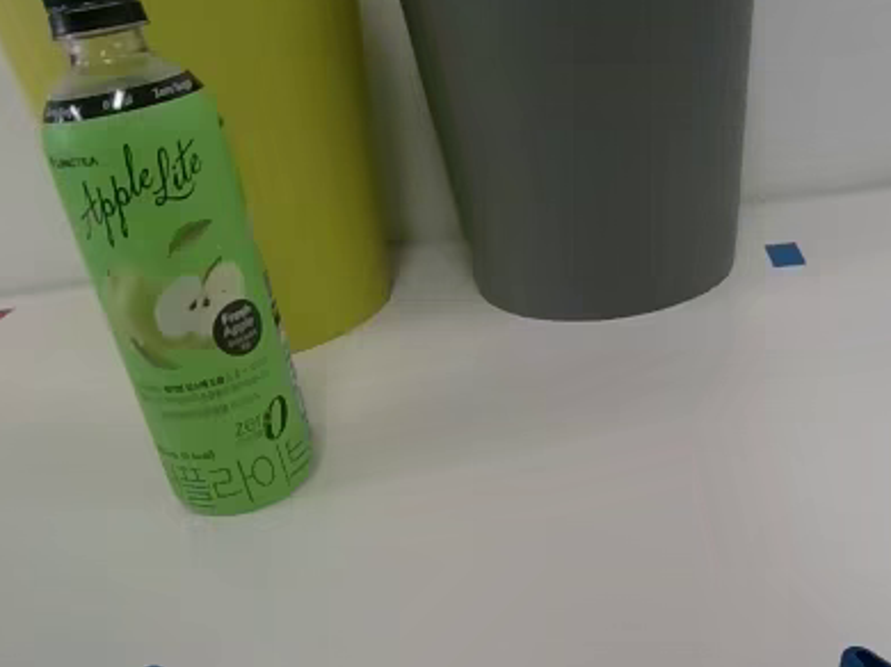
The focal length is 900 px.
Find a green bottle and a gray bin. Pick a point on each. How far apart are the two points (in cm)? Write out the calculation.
Green bottle: pixel (145, 177), depth ≈ 30.3 cm
Gray bin: pixel (583, 49), depth ≈ 41.1 cm
Offset in the image plane ≈ 18.1 cm
Depth offset = 41.1 - 30.3 = 10.8 cm
Straight-line distance = √(offset in the image plane² + depth offset²) = √(18.1² + 10.8²) = 21.1 cm
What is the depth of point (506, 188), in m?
0.465
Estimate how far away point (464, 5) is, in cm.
41.1
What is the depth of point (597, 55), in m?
0.413
